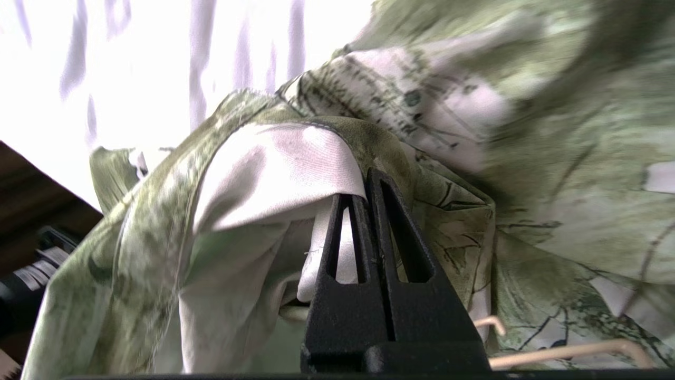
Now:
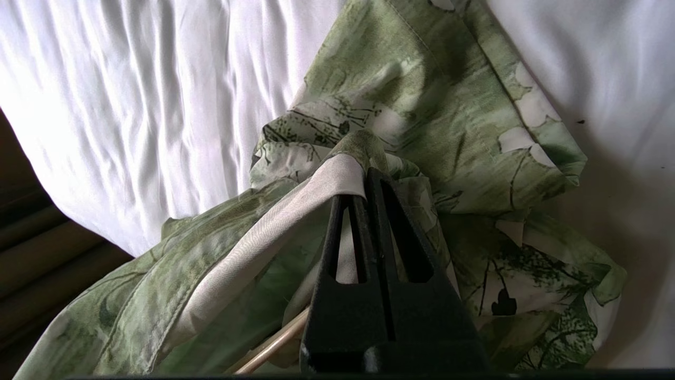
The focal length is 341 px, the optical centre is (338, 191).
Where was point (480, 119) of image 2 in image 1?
[634, 132]
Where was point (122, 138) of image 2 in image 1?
[26, 13]
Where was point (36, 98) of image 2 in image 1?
out of view
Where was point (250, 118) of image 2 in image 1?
[244, 42]
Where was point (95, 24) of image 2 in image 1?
out of view
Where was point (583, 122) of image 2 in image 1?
out of view
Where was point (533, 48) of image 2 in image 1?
out of view
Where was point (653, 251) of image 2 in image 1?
out of view
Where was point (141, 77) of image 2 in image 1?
out of view
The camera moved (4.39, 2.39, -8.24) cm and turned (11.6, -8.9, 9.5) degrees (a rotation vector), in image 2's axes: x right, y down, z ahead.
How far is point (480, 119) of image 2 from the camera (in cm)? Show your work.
Match in image 1: (634, 132)
Lens distortion: small
Without the rotation = (634, 132) rotated by (-11.6, 8.9, -9.5) degrees = (719, 139)
Disparity in x = 719 - 480 = 239 px
Pixels from centre = 719 - 338 = 381 px
Depth = (focal length × move right - pixels from centre × move ahead) / disparity = (341 × 4.39 - 381 × (-8.24)) / 239 = (1496.99 - (-3139.44)) / 239 = 4636.43 / 239 = 19.4 cm
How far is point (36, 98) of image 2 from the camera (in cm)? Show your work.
Match in image 1: out of view, so can't triangulate
Depth by eye ≈ 48.4 cm
